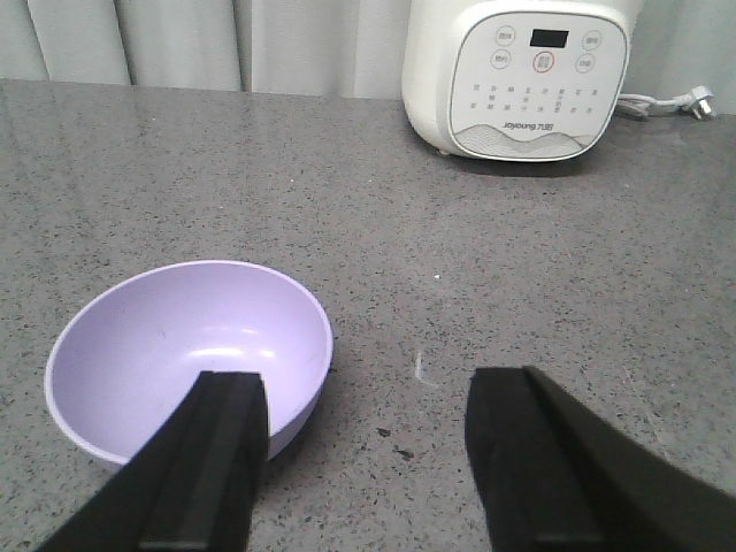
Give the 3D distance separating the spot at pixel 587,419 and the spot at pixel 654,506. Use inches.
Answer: 0.8 inches
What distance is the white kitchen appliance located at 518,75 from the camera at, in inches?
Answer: 19.4 inches
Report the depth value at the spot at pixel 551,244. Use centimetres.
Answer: 47.1 centimetres
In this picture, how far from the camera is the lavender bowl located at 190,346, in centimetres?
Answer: 33.5 centimetres
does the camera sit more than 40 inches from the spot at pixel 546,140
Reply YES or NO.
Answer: NO
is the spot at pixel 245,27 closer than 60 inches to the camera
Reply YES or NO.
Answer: YES
